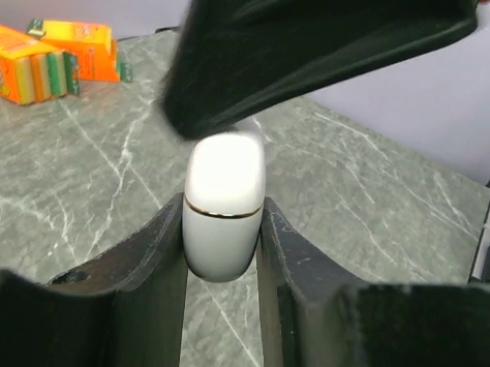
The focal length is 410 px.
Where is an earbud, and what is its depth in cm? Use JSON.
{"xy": [224, 185], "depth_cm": 10.7}
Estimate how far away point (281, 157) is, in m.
0.600
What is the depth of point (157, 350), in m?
0.090
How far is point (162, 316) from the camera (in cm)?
9.5
